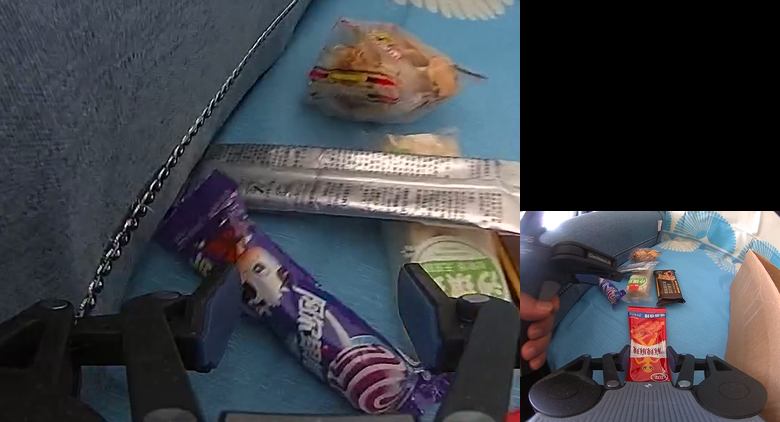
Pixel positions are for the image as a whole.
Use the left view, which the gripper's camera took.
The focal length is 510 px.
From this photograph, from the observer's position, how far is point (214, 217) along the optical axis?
19.2cm

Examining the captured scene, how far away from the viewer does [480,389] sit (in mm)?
68

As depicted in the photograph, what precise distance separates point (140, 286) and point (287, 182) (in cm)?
7.3

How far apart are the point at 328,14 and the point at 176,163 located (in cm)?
20.8

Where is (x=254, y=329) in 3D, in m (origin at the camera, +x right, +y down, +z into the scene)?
(-0.003, 0.044, 0.185)

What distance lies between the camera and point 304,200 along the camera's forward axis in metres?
0.203

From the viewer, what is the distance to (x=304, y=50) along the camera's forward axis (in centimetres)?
30.2

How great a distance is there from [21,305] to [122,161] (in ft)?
0.152

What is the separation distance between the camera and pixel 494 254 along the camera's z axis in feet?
0.631

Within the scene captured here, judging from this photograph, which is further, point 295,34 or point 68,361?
point 295,34

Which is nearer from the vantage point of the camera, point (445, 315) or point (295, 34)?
point (445, 315)

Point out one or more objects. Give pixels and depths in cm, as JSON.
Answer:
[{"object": "silver stick packet", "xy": [379, 184], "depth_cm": 19.9}, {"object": "blue-grey sofa cushion", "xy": [30, 2], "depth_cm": 7.4}, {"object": "purple candy packet", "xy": [311, 311], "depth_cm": 16.7}]

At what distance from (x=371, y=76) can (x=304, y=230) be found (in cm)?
7.9

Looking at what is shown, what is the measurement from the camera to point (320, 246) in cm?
21.4

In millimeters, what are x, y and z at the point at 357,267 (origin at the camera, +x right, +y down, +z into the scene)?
(41, 24, 211)

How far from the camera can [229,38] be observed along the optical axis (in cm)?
17.4

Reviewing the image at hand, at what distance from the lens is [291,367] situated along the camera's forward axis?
0.178 m

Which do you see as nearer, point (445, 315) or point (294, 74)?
point (445, 315)
